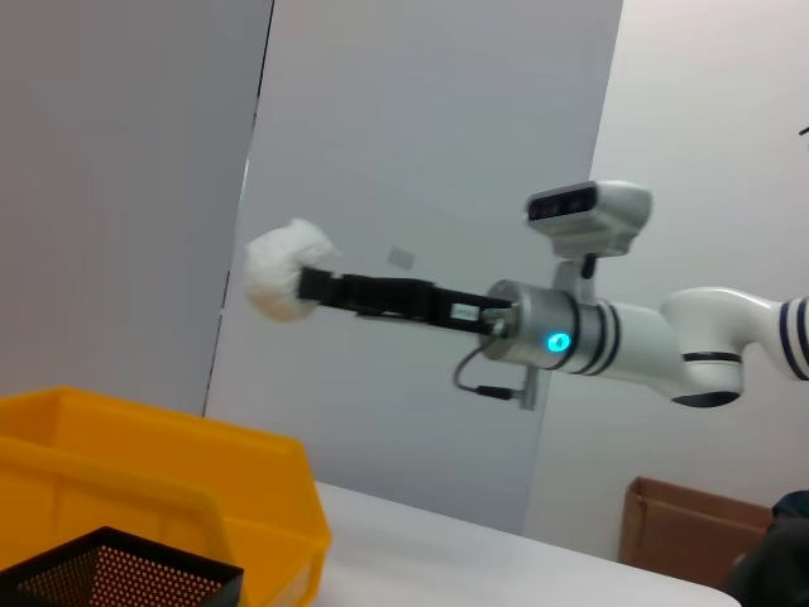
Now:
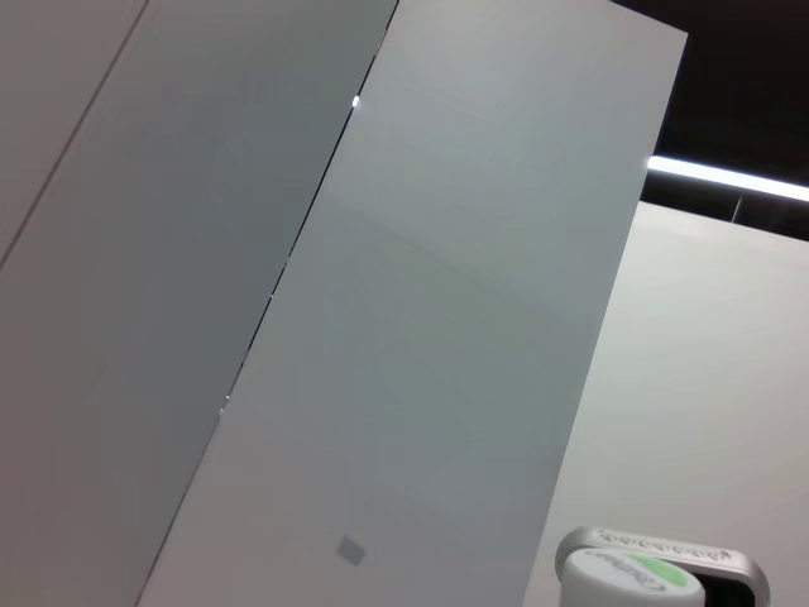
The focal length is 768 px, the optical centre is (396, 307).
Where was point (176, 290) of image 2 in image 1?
[167, 20]
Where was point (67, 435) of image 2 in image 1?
[102, 182]
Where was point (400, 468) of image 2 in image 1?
[434, 172]
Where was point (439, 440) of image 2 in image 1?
[469, 138]
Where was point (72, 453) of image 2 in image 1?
[113, 199]
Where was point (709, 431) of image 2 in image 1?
[764, 97]
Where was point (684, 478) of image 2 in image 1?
[739, 151]
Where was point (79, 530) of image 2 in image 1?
[143, 271]
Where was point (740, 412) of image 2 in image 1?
[796, 71]
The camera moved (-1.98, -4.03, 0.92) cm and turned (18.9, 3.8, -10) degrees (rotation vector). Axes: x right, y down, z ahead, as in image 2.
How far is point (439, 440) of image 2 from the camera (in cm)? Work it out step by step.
In image 1: (469, 138)
Lens distortion: small
Without the rotation = (469, 138) rotated by (-18.9, -3.8, 10) degrees = (423, 404)
Shift in y = 404 − 440 = -36 px
Pixels from centre = 404 − 307 = 97 px
Depth = (focal length × move down − pixels from centre × move ahead) / shift = (768 × (-4.03) − 97 × 0.92) / (-36) = (-3095.04 − 89.24) / (-36) = -3184.28 / (-36) = 88.5 cm
